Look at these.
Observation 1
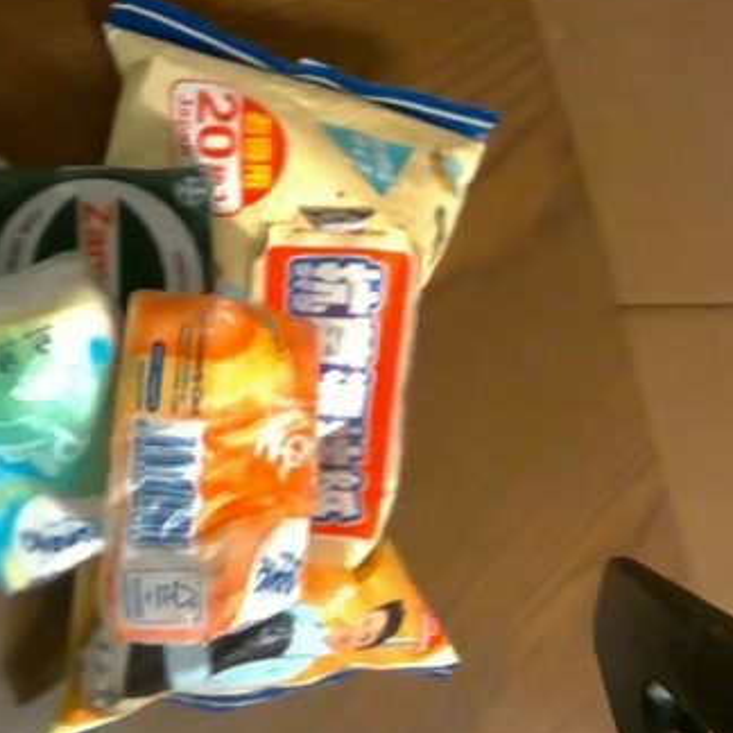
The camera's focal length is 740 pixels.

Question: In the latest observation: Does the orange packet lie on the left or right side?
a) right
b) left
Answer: b) left

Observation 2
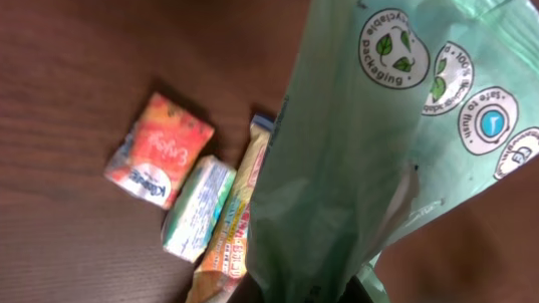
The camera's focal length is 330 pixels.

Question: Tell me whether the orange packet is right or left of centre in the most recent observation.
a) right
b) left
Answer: b) left

